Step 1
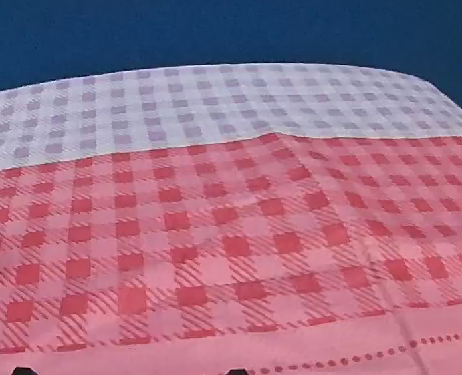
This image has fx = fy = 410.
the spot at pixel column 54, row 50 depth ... 0.368 metres
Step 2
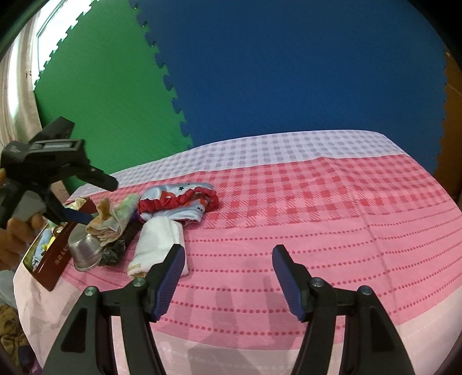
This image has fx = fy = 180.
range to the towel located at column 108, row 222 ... 0.200 metres
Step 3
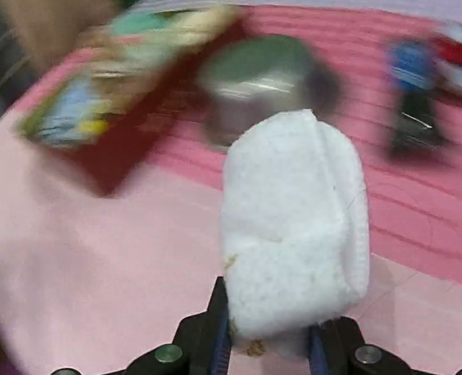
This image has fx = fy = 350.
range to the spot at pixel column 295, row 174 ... 0.106 metres
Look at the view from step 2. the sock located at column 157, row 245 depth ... 0.177 metres
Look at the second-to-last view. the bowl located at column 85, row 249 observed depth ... 0.203 metres
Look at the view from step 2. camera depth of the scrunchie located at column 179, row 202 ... 0.246 metres
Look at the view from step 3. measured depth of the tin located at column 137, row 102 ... 0.267 metres
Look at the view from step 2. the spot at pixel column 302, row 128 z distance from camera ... 0.407 metres
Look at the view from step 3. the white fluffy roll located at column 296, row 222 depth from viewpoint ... 0.098 metres
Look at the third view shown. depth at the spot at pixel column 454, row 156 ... 0.186 metres
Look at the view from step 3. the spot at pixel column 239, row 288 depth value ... 0.096 metres
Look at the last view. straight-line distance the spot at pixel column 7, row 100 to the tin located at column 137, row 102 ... 0.863 metres
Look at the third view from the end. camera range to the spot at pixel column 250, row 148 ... 0.283 metres
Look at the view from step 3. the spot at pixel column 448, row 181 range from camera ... 0.177 metres
